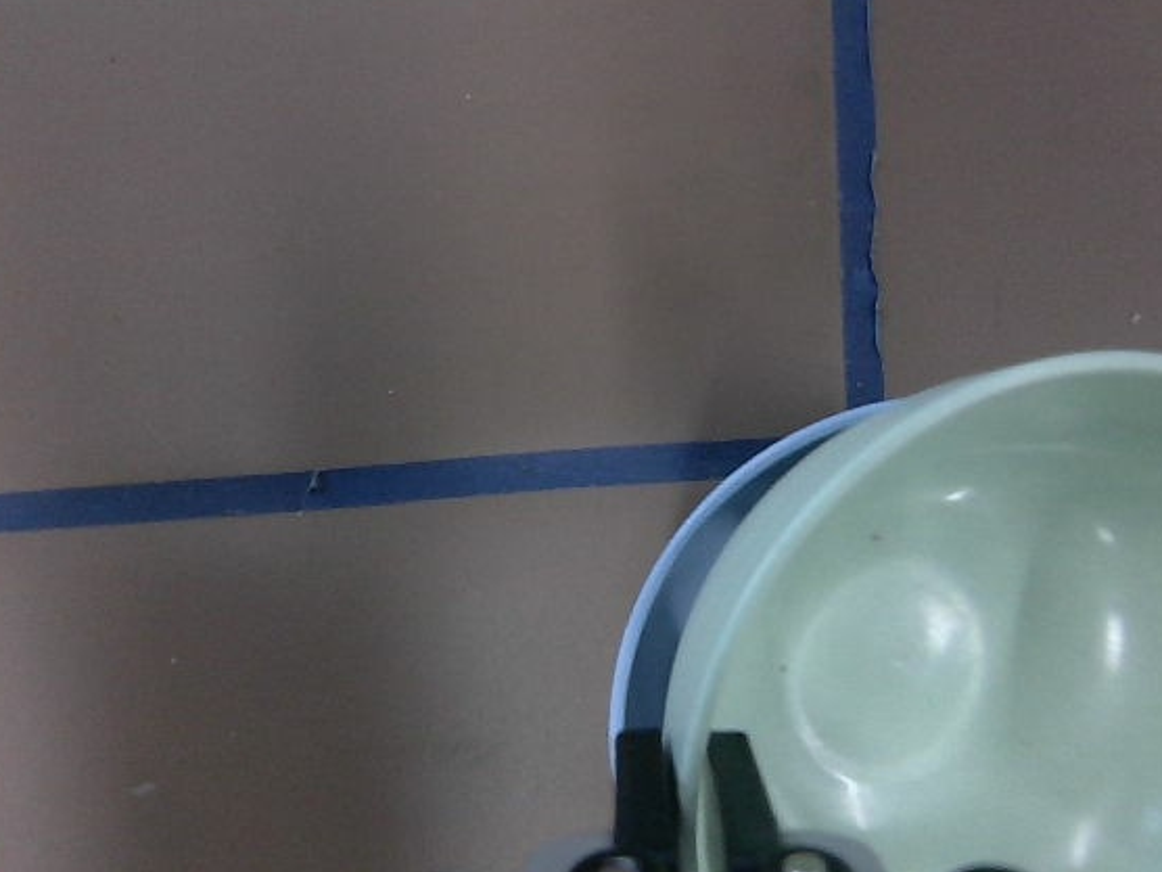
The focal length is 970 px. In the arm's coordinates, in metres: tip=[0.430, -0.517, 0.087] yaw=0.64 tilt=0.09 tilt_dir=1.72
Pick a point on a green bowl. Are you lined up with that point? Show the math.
Green bowl: at (985, 630)
Spot straight below the gripper: (645, 659)
Error right in the picture ≈ 0.062 m
Error up in the picture ≈ 0.020 m
Picture right, in the arm's axes = (cos(yaw), sin(yaw)) = (cos(0.64), sin(0.64)) = (0.802, 0.597)
Picture up, in the arm's axes = (-sin(yaw), cos(yaw)) = (-0.597, 0.802)
Move = error right × picture right + error up × picture up = 0.062 × (0.802, 0.597) + 0.020 × (-0.597, 0.802) = (0.038, 0.053) m
New position = tip + move = (0.430, -0.517) + (0.038, 0.053) = (0.468, -0.464) m
Length of the move = √(0.038² + 0.053²) = 0.065 m
Lined up (within 0.02 m)? 0.065 ≥ 0.02, so no
